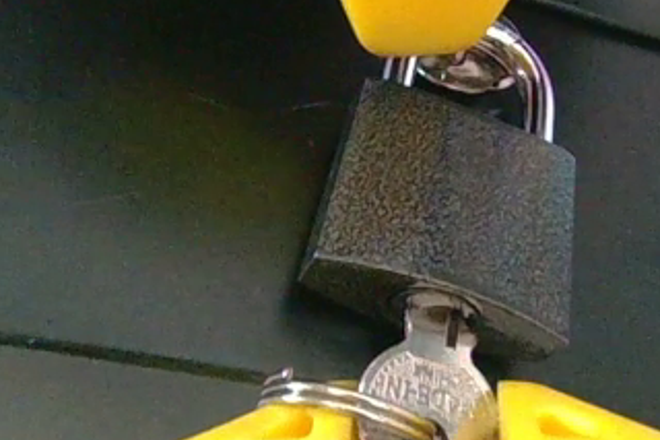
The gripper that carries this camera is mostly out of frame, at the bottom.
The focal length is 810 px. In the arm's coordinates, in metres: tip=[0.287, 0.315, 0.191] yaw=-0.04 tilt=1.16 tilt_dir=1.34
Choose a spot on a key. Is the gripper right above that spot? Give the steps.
Key: at (430, 405)
Spot straight below the gripper: (428, 428)
Offset right in the picture ~ -0.005 m
Offset up in the picture ~ -0.001 m
Picture right, in the arm's axes = (cos(yaw), sin(yaw)) = (cos(-0.04), sin(-0.04)) = (0.999, -0.040)
Picture up, in the arm's axes = (-sin(yaw), cos(yaw)) = (0.040, 0.999)
Move = offset right * picture right + offset up * picture up = -0.005 * (0.999, -0.040) + (-0.001) * (0.040, 0.999) = (-0.005, -0.001) m
Target = tip + move = (0.287, 0.315) + (-0.005, -0.001) = (0.282, 0.314) m
Distance to move = sqrt((-0.005)**2 + (-0.001)**2) = 0.005 m
Lined up (within 0.02 m)? 0.005 < 0.02, so yes
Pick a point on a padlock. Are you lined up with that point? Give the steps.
Padlock: at (446, 213)
Spot straight below the gripper: (428, 428)
Offset right in the picture ~ -0.004 m
Offset up in the picture ~ 0.020 m
Picture right, in the arm's axes = (cos(yaw), sin(yaw)) = (cos(-0.04), sin(-0.04)) = (0.999, -0.040)
Picture up, in the arm's axes = (-sin(yaw), cos(yaw)) = (0.040, 0.999)
Move = offset right * picture right + offset up * picture up = -0.004 * (0.999, -0.040) + 0.020 * (0.040, 0.999) = (-0.003, 0.020) m
Target = tip + move = (0.287, 0.315) + (-0.003, 0.020) = (0.284, 0.335) m
Distance to move = sqrt((-0.003)**2 + 0.020**2) = 0.02022 m
Lined up (within 0.02 m)? 0.02022 >= 0.02, so no
